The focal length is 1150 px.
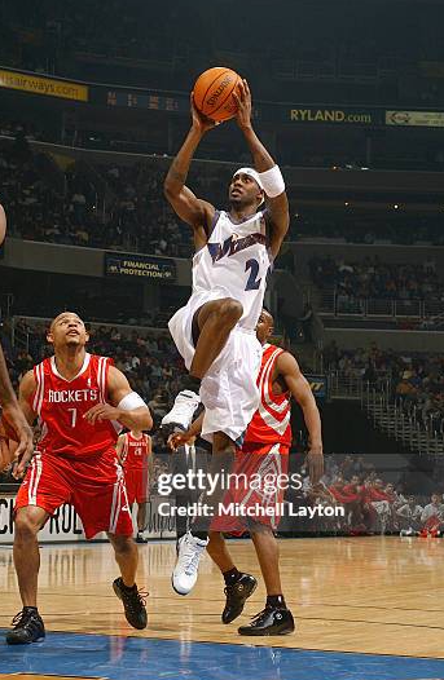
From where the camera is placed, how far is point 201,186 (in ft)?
107

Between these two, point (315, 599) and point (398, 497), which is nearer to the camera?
point (315, 599)

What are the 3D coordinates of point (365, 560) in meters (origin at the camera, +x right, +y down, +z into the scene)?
(1.81, 2.77, 14.38)

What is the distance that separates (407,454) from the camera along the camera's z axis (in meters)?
25.2

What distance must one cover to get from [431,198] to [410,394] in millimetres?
8657

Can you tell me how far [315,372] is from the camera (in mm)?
29018

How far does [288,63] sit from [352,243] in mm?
6687

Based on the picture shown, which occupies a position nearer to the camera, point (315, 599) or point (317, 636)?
point (317, 636)

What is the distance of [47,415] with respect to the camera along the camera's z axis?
7071mm

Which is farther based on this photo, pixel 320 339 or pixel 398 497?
pixel 320 339

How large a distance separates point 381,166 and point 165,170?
24.3 feet

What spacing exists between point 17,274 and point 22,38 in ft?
23.0

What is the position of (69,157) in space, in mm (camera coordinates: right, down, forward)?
(-4227, -5067, 31770)

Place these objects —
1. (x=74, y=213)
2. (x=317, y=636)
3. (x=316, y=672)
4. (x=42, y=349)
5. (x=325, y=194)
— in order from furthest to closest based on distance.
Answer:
(x=325, y=194), (x=74, y=213), (x=42, y=349), (x=317, y=636), (x=316, y=672)

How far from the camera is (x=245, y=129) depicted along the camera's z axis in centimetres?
623

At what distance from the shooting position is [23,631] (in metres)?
6.33

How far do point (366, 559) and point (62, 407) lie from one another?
8474 mm

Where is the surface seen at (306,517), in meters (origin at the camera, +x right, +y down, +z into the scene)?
(1.53, 3.23, 20.79)

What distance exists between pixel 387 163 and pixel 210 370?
30.4m

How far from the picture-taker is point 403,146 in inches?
1481

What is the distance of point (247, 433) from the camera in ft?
24.6

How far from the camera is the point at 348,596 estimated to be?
9.51 meters

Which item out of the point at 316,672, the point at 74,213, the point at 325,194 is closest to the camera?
the point at 316,672
